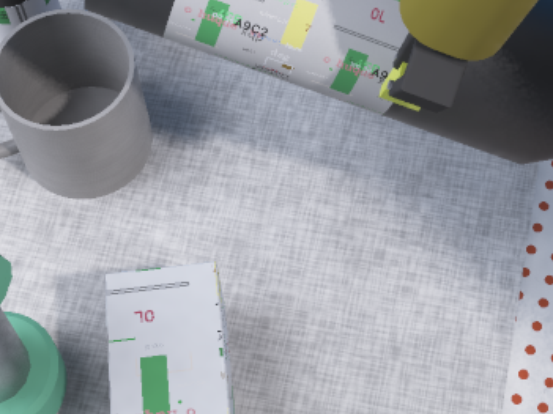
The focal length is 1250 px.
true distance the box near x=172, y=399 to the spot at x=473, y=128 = 22.2 cm
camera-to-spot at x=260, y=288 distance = 79.0 cm
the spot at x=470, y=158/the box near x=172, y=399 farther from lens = The spot at x=470, y=158
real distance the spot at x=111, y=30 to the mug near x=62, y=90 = 9.1 cm
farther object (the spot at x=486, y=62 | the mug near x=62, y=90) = The mug near x=62, y=90
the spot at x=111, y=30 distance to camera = 77.6 cm
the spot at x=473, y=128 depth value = 61.0 cm
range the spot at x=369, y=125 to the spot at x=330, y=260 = 10.3 cm
